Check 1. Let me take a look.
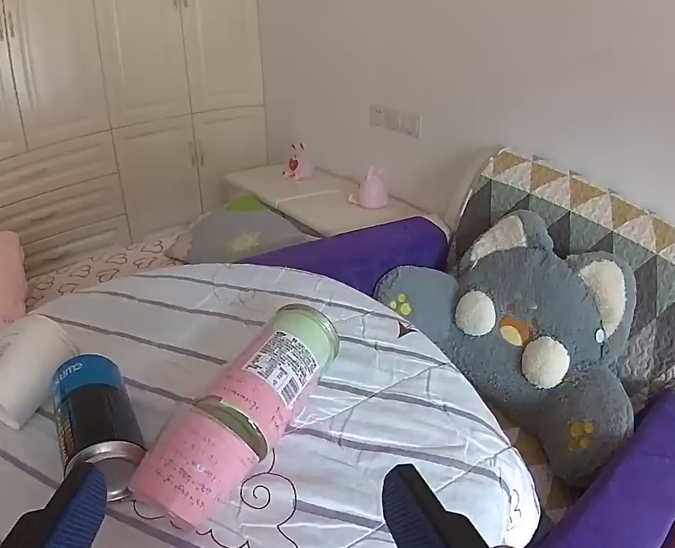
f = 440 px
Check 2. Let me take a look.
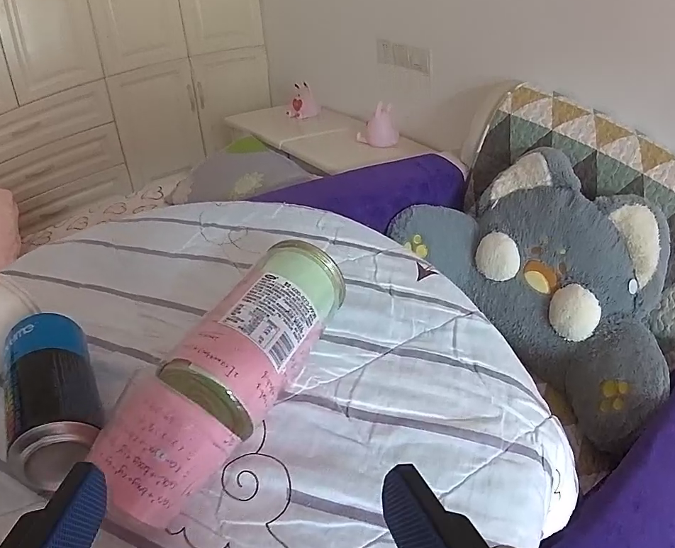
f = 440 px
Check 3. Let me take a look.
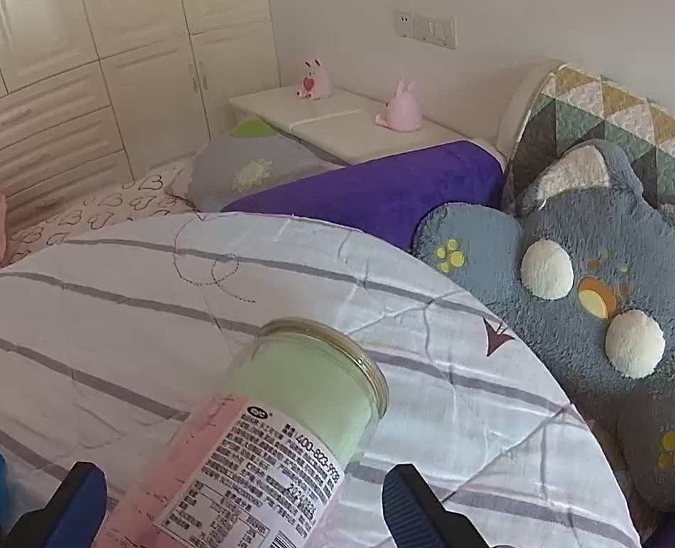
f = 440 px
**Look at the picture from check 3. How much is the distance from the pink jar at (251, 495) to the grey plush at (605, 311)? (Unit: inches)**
~23.7 inches

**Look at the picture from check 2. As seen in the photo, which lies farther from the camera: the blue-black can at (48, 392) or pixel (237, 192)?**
pixel (237, 192)

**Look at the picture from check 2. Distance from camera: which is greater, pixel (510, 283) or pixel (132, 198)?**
pixel (132, 198)

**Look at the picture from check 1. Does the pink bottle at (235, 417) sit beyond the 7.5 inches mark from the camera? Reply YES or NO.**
YES

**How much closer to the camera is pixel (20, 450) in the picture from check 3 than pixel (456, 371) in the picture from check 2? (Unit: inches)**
4.6 inches

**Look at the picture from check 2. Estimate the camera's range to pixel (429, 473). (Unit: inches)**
~9.0 inches

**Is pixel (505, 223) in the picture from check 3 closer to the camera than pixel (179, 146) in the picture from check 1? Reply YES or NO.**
YES

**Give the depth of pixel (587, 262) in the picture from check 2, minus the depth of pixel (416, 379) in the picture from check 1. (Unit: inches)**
10.2 inches

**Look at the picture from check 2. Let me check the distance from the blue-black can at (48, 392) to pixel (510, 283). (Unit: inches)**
~28.4 inches

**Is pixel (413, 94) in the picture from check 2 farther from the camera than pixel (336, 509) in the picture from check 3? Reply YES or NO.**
YES

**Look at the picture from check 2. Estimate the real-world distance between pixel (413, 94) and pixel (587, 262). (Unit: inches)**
~35.7 inches

